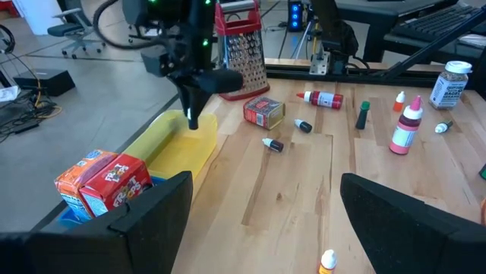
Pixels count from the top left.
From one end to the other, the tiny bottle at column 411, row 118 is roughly ten centimetres.
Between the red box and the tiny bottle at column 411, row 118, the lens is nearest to the red box.
